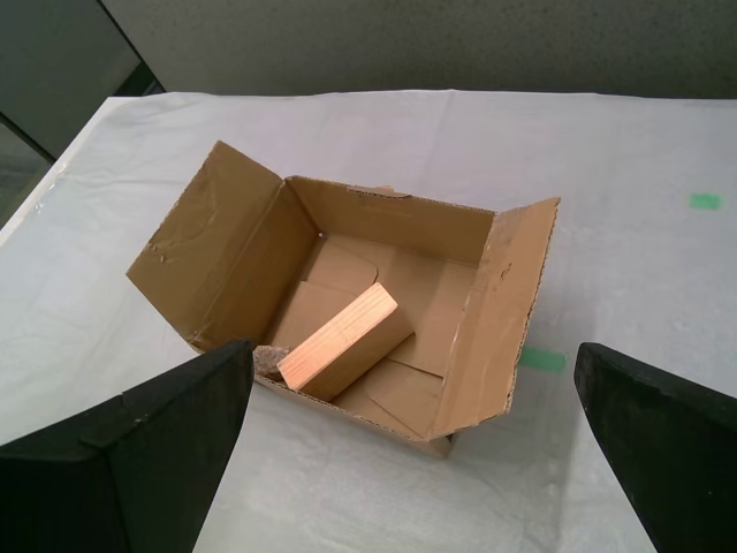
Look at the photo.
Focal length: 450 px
measured depth of the spot at pixel column 498, row 263 = 13 in.
closer: the spot at pixel column 625, row 114 or the spot at pixel column 621, row 394 = The spot at pixel column 621, row 394.
3D dist the spot at pixel column 366, row 393 to the spot at pixel column 498, row 263 = 7 in.
estimated 3D distance, the spot at pixel column 625, row 114 to the spot at pixel column 258, row 149 = 20 in.
measured distance the spot at pixel column 386, row 520 to the spot at pixel column 621, row 394 = 14 in.
the spot at pixel column 386, row 520 observed depth = 15 in.
